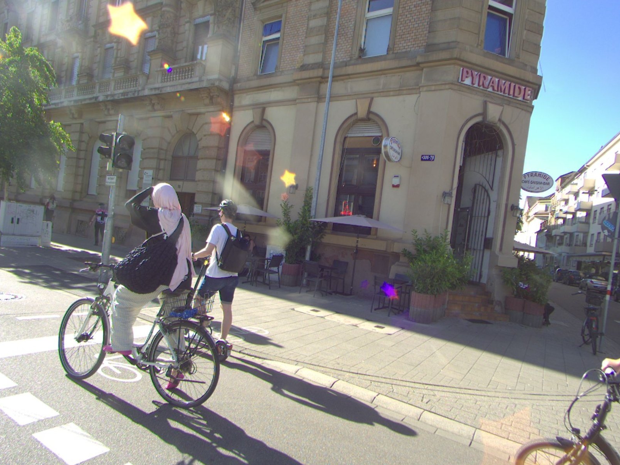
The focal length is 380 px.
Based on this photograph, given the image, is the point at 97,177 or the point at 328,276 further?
the point at 97,177

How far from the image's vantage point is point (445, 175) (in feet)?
31.8

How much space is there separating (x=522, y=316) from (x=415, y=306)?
360 cm

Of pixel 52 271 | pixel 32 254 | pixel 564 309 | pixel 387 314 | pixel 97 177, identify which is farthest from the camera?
pixel 97 177

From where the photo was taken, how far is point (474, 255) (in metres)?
10.9

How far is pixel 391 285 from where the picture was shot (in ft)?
27.3

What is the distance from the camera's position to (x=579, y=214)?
53242 millimetres

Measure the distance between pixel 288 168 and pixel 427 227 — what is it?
5.02 m

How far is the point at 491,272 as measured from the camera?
1024 centimetres

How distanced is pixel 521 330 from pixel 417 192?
4.06 m

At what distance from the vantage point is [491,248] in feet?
33.8

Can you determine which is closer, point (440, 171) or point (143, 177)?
point (440, 171)

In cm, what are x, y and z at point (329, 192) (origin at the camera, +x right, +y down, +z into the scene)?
(60, -118, 1159)

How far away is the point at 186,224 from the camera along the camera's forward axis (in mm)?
3438

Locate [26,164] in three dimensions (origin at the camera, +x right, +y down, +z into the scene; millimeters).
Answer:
(-9851, -2270, 13731)

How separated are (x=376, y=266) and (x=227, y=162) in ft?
22.7

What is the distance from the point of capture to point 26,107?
14.4 meters

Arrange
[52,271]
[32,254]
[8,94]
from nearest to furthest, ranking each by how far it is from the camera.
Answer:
[52,271] → [32,254] → [8,94]

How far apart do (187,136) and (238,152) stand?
3485 millimetres

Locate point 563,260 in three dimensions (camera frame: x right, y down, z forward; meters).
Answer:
(40.46, 4.31, 59.53)

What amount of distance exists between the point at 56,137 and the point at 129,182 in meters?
3.41

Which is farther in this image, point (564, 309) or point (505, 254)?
point (564, 309)

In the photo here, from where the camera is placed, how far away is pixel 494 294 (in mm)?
10051
